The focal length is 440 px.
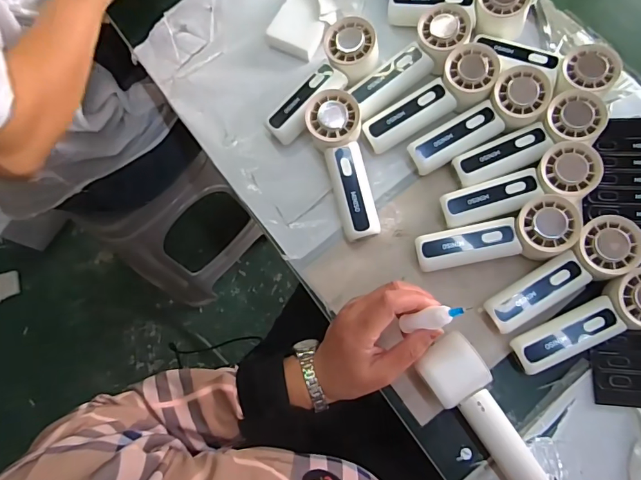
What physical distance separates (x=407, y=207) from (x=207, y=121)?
25.9 centimetres

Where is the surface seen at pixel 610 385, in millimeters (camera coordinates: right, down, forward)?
(284, 143, 392)

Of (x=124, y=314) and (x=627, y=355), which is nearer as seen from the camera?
(x=627, y=355)

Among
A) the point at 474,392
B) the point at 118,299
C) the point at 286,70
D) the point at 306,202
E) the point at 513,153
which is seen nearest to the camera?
the point at 474,392

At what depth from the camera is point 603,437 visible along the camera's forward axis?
15.04 inches

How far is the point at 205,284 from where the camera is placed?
1.141 meters

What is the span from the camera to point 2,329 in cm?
127.5

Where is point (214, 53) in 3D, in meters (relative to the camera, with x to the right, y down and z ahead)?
(-0.126, -0.228, 0.565)

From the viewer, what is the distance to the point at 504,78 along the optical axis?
1.465 feet

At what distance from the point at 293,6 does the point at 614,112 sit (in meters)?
0.396

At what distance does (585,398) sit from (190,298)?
0.989 metres

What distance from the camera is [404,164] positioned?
1.608 ft

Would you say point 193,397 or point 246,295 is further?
point 246,295

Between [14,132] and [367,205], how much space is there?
0.342 meters

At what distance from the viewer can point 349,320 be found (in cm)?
37.1

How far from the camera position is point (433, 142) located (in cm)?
45.9

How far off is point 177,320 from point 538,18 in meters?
1.069

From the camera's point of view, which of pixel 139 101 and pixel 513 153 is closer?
pixel 513 153

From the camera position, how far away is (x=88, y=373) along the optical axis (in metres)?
1.247

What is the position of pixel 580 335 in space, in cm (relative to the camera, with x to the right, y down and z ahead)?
(24.4, 8.9, 38.0)

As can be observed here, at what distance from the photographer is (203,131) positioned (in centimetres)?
53.7

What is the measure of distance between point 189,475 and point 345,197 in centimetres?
29.2

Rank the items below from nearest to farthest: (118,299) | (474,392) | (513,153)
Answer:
(474,392)
(513,153)
(118,299)
